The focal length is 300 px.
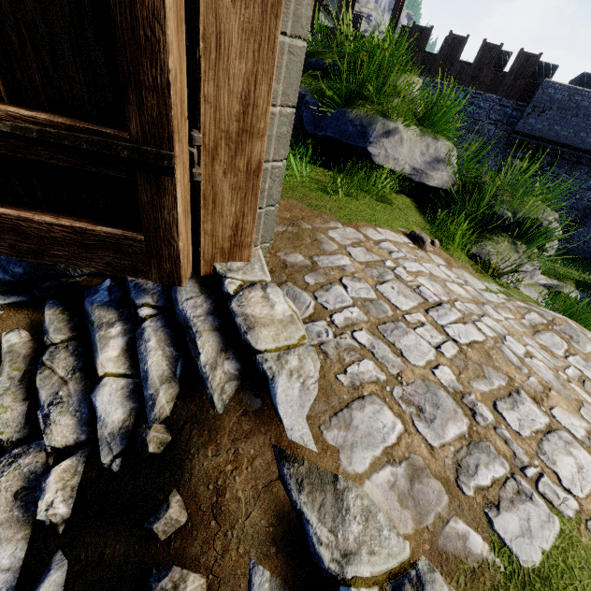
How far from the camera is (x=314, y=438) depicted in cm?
158

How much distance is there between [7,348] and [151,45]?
2.29 m

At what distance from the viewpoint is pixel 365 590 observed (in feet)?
3.75

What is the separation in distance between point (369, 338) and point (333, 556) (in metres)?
1.25

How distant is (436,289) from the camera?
2.86 m

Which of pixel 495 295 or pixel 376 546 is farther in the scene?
pixel 495 295

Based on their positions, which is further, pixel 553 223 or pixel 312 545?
pixel 553 223

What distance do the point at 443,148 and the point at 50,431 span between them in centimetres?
614

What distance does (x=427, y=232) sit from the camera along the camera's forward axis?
4533 mm

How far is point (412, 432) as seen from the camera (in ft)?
5.47

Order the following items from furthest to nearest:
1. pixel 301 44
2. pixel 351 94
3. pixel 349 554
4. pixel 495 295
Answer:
pixel 351 94 > pixel 495 295 > pixel 301 44 > pixel 349 554

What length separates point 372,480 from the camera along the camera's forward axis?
149cm

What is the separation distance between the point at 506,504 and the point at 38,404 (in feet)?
9.32

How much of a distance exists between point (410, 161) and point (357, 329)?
394 cm

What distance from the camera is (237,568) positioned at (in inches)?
48.8

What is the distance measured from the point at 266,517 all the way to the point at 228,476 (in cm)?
25

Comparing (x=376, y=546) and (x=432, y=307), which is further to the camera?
(x=432, y=307)

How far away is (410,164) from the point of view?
4.92 meters

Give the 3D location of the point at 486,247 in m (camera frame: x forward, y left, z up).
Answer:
(4.79, -3.06, 0.77)

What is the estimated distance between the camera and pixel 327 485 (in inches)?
55.9

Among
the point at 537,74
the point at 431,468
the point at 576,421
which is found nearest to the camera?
the point at 431,468

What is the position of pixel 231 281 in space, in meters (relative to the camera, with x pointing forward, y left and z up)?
(2.23, 0.48, 0.11)

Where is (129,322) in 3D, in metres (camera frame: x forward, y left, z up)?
(2.31, 1.28, -0.21)
